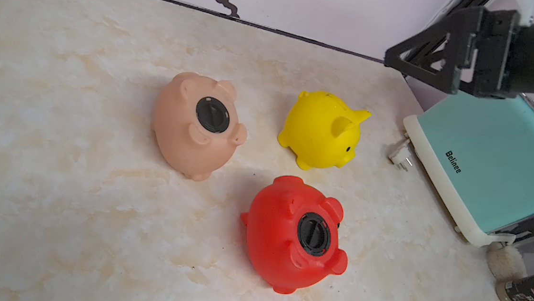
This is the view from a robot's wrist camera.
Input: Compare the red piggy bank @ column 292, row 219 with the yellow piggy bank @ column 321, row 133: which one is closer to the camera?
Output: That would be the red piggy bank.
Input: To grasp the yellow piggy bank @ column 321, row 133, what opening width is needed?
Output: Around 108 mm, I'd say.
